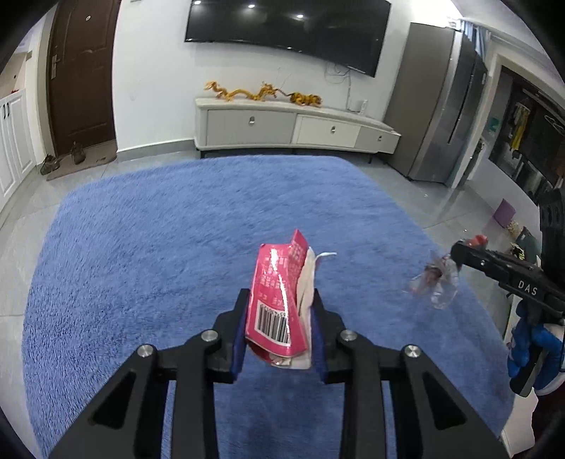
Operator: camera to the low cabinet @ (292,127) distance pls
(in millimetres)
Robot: It's about 1321 millimetres away.
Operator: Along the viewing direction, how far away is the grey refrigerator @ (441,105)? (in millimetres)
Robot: The grey refrigerator @ (441,105) sits about 1227 millimetres away.
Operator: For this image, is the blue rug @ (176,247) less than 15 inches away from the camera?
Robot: Yes.
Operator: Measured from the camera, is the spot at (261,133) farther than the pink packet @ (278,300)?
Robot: Yes.
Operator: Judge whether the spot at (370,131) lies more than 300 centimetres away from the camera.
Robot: No.
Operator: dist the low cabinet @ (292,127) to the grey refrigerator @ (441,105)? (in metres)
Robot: I'd say 1.387 metres.
